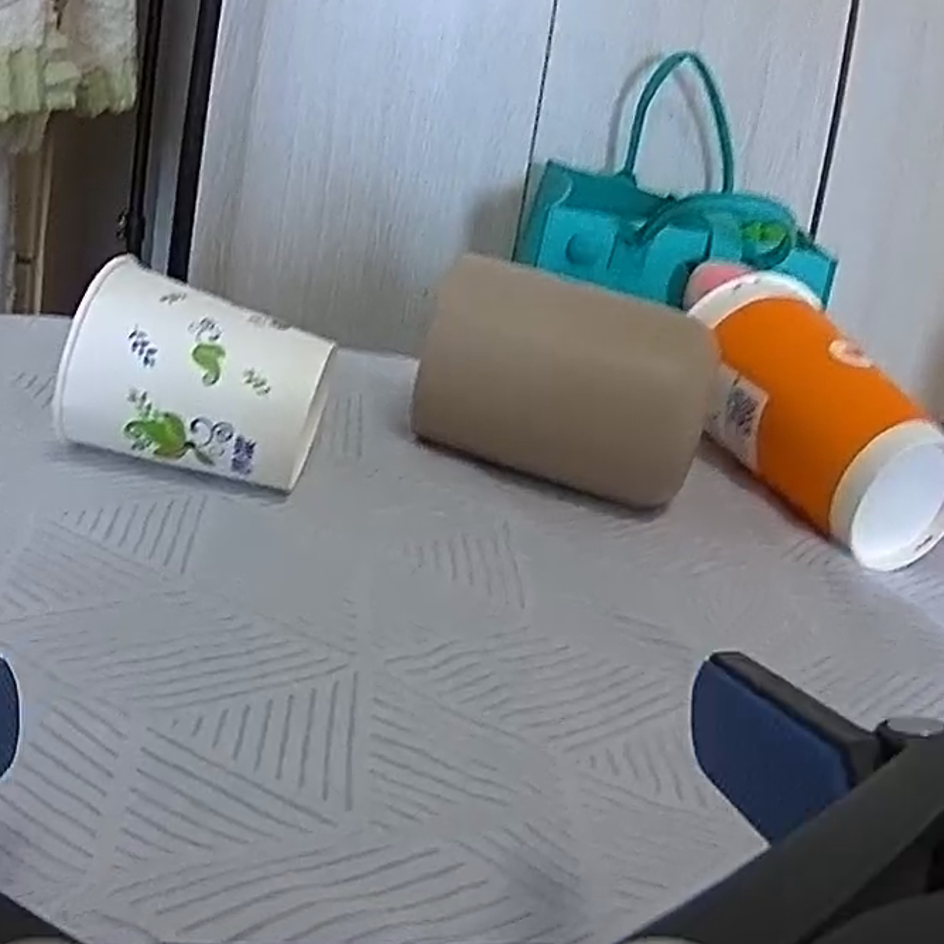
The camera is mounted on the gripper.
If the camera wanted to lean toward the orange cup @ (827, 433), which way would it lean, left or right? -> right
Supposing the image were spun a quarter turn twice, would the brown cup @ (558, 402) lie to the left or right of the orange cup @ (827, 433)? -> right
